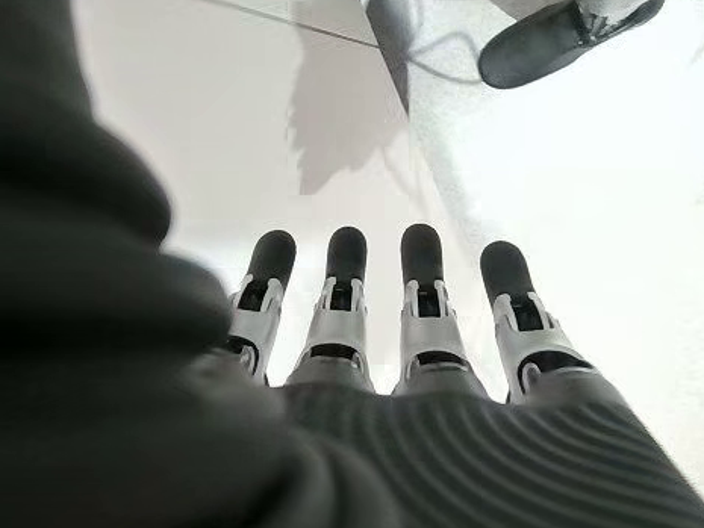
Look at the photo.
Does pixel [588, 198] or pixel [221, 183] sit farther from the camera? Pixel [588, 198].
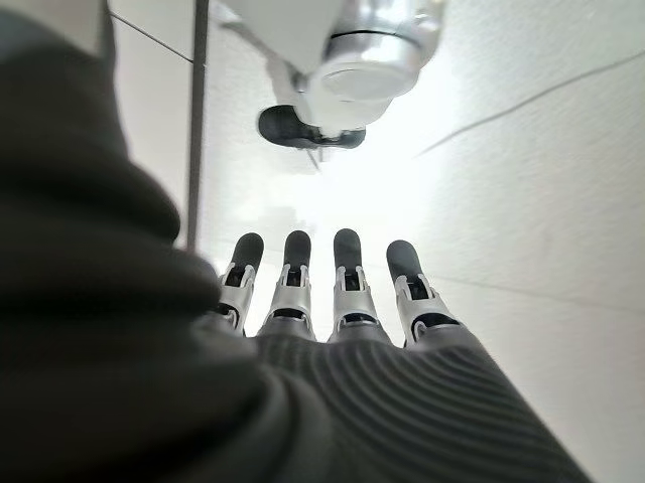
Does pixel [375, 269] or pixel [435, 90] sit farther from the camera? Pixel [375, 269].
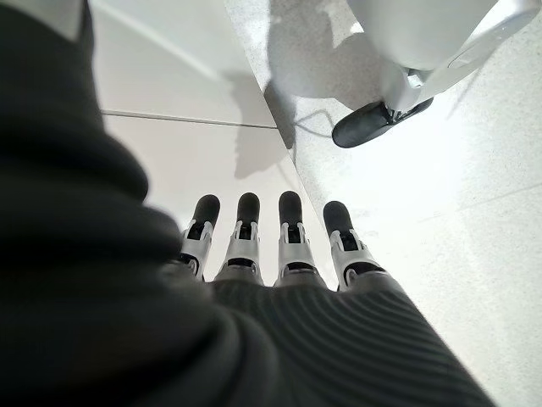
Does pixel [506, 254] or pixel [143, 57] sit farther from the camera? Pixel [506, 254].
